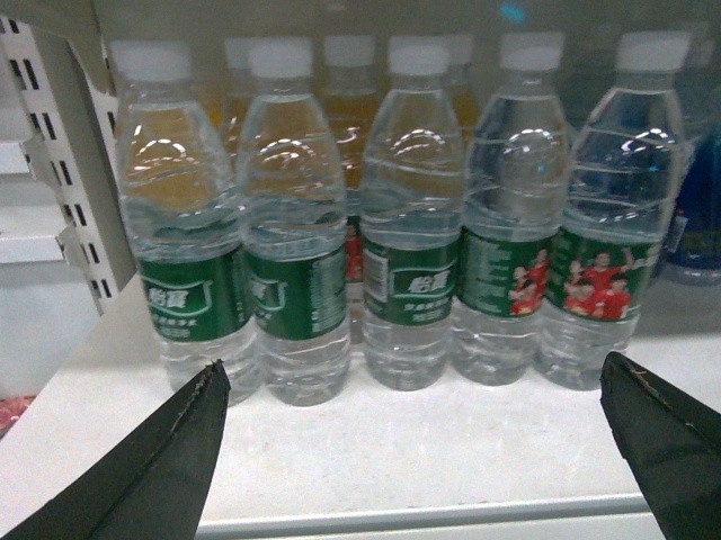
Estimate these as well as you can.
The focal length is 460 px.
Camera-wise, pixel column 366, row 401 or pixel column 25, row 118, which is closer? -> pixel column 366, row 401
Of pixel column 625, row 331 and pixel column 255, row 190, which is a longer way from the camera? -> pixel column 625, row 331
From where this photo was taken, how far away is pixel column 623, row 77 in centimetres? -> 24.7 centimetres
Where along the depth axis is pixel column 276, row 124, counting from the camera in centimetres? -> 23.6 centimetres
